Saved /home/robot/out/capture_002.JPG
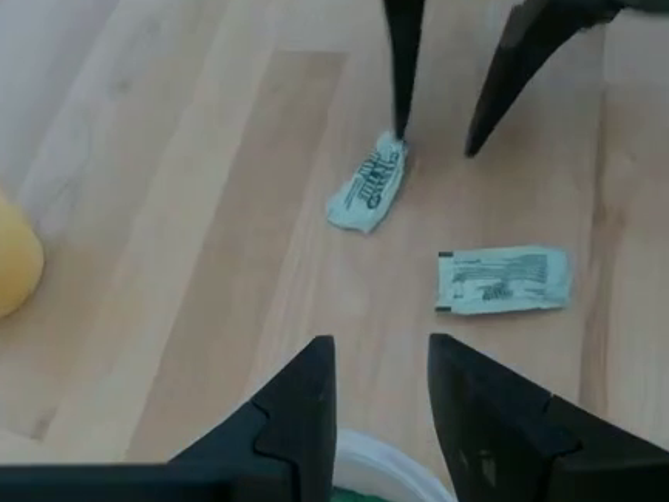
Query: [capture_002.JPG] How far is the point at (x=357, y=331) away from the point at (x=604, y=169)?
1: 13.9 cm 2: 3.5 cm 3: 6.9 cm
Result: 1
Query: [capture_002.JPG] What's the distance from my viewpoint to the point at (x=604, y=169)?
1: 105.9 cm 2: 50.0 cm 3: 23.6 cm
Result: 3
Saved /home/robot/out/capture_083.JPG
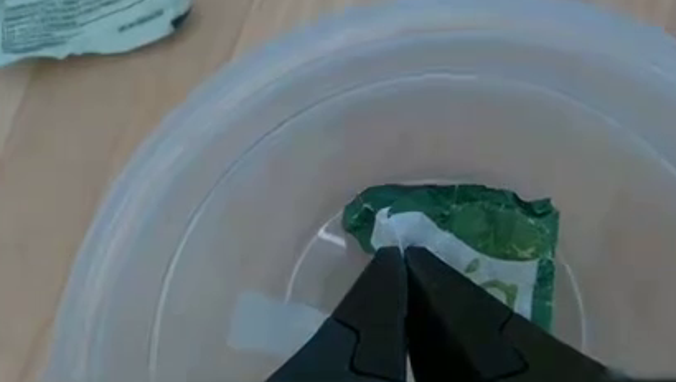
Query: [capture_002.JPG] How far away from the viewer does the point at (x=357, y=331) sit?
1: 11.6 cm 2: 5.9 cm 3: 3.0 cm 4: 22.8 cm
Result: 4
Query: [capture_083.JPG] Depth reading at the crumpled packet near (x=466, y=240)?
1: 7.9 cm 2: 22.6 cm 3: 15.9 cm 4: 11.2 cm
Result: 4
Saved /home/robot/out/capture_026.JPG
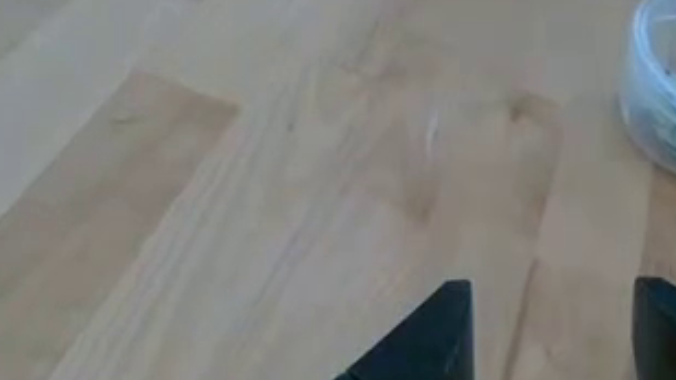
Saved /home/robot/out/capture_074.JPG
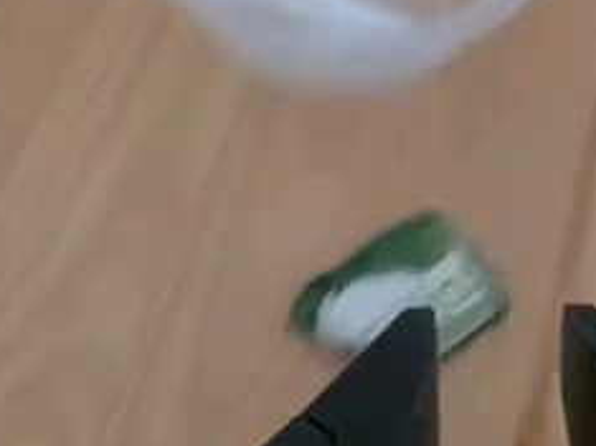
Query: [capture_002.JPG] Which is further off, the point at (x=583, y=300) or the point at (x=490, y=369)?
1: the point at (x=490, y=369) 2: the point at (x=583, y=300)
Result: 2
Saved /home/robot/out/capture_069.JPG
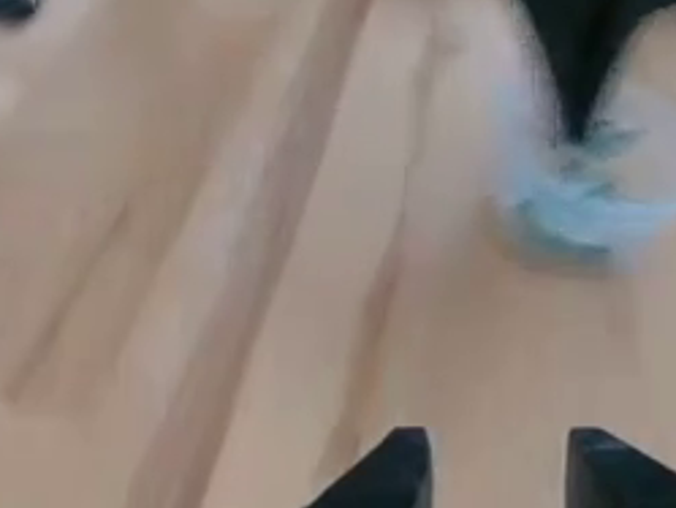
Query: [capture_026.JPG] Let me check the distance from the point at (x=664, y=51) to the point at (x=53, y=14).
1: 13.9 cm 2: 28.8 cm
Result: 2
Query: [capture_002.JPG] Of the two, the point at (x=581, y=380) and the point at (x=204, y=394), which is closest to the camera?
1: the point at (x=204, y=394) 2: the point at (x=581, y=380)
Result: 2
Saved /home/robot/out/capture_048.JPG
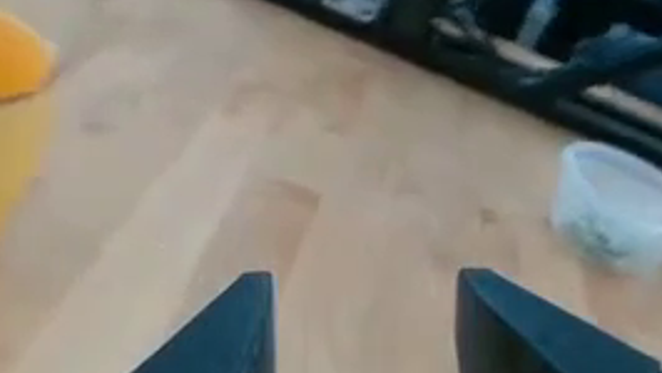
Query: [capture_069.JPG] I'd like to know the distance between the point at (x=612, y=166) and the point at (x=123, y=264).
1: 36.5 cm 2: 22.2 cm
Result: 2
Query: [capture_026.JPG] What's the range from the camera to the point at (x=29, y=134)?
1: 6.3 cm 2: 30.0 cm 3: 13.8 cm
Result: 2
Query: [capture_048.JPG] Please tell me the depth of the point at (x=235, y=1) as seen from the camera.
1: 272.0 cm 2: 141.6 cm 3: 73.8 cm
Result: 3
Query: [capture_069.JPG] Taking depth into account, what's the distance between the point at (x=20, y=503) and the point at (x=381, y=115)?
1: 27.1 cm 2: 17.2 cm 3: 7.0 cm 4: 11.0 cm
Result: 1
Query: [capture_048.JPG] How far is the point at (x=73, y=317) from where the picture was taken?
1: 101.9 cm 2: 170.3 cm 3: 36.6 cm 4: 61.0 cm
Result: 3
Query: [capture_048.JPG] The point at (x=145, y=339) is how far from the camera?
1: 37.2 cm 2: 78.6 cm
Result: 1
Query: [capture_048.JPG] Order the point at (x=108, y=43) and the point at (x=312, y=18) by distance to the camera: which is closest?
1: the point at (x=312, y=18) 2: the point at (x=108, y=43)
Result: 2
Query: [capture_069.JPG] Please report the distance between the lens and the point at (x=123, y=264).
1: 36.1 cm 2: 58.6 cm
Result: 1
